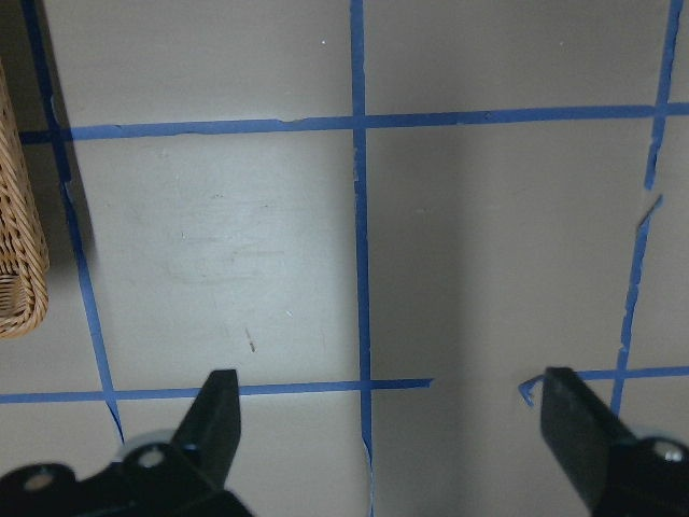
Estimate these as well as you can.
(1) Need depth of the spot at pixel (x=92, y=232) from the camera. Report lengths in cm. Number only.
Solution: 42.0
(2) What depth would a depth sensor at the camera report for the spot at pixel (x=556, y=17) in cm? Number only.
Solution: 37.5
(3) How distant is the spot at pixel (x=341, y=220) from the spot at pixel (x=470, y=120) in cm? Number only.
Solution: 13.1
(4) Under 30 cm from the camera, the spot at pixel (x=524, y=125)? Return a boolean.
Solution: False
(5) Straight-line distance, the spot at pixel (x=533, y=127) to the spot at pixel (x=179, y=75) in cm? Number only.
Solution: 27.8
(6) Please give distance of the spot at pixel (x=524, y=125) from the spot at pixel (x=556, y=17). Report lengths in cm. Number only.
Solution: 8.0
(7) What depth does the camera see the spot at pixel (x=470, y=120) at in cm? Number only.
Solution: 39.8
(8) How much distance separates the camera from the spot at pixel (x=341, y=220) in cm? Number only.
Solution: 42.1
